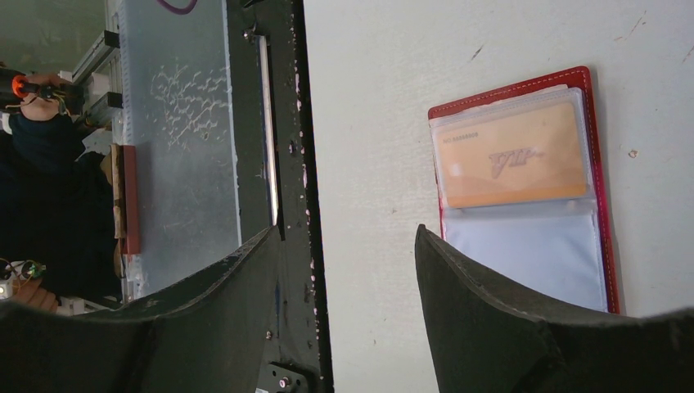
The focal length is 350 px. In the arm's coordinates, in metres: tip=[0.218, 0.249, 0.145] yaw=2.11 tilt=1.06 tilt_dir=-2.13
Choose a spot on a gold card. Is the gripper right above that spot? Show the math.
Gold card: pixel (509, 157)
Spot straight below the gripper: (463, 220)
Gap right in the image: about 0.033 m
Gap up in the image: about 0.041 m
Image right, in the arm's axes = (cos(yaw), sin(yaw)) = (cos(2.11), sin(2.11)) = (-0.513, 0.858)
Image up, in the arm's axes = (-sin(yaw), cos(yaw)) = (-0.858, -0.513)
Move = gap right * image right + gap up * image up = 0.033 * (-0.513, 0.858) + 0.041 * (-0.858, -0.513) = (-0.052, 0.007) m
New position = tip + move = (0.218, 0.249) + (-0.052, 0.007) = (0.166, 0.256) m
Length of the move = sqrt((-0.052)^2 + 0.007^2) = 0.052 m
Lined up (within 0.02 m)? 0.052 >= 0.02, so no
